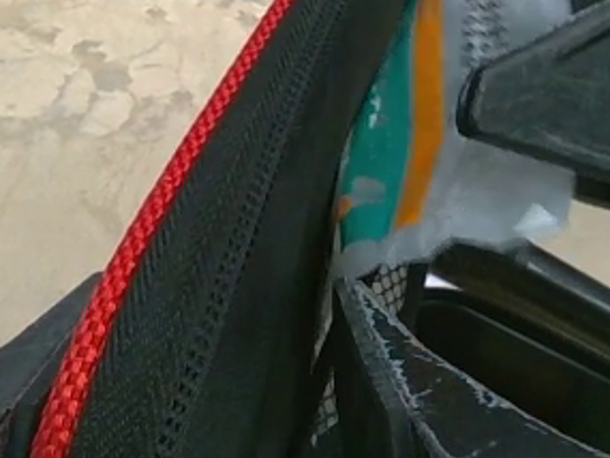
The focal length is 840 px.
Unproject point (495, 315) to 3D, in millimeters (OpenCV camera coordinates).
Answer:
(88, 40, 397)

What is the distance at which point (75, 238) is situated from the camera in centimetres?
44.1

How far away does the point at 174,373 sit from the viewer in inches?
3.82

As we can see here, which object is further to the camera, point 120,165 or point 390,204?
point 120,165

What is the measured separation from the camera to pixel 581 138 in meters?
0.15

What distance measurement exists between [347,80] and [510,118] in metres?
0.03

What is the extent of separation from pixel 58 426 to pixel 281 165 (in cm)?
4.7

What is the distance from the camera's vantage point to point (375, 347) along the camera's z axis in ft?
0.36

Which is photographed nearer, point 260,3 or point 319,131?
point 319,131

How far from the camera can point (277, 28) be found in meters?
0.13

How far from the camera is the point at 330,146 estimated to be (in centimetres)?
13.6

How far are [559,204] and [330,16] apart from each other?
0.194 feet

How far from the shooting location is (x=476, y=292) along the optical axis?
0.49 meters

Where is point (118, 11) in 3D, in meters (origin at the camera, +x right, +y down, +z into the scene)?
(-0.127, -0.149, 0.556)

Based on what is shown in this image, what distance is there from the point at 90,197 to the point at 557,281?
268 mm

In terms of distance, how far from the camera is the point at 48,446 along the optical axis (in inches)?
3.16

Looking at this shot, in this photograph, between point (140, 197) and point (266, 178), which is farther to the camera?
point (140, 197)

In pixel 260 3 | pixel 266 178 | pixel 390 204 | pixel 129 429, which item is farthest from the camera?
pixel 260 3

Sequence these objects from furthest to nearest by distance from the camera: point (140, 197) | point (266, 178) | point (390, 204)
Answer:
point (140, 197)
point (390, 204)
point (266, 178)

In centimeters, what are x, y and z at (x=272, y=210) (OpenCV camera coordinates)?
(-0.4, -0.3, 11.5)

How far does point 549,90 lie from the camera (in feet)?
0.48

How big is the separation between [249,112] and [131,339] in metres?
0.04
